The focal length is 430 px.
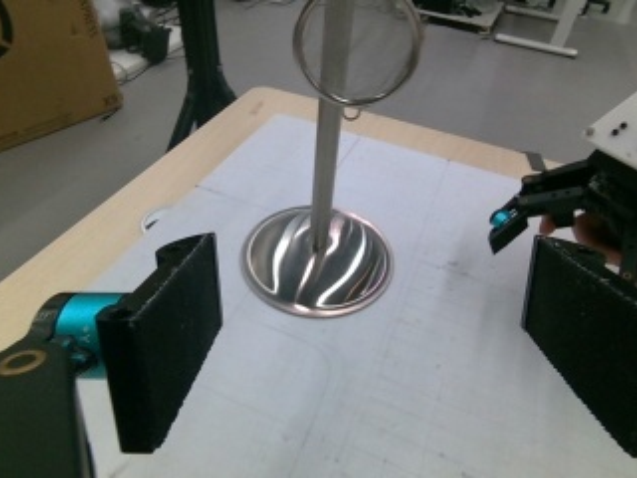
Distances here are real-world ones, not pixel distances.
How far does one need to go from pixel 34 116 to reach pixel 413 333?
1.723 metres

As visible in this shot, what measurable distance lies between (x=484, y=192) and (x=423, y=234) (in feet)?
0.392

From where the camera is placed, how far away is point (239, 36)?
99.14 inches

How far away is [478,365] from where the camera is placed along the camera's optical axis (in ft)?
1.149

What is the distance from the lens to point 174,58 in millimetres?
2216

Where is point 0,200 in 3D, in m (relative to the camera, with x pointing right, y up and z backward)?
(-1.002, 0.123, -1.383)

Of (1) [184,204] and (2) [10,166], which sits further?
(2) [10,166]

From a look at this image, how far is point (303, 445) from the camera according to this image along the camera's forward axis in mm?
298

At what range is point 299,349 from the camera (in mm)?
352

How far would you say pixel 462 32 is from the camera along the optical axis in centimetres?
277.0

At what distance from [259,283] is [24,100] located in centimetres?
159.1

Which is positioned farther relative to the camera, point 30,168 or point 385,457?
point 30,168

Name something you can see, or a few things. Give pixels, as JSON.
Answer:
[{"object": "strainer ring", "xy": [359, 50]}]

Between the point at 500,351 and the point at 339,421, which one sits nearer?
the point at 339,421

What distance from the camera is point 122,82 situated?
77.72 inches

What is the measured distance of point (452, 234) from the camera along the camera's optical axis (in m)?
0.463

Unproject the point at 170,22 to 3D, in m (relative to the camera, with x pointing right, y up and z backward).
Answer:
(-0.844, 1.232, -2.475)

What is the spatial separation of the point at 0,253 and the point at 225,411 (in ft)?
4.029
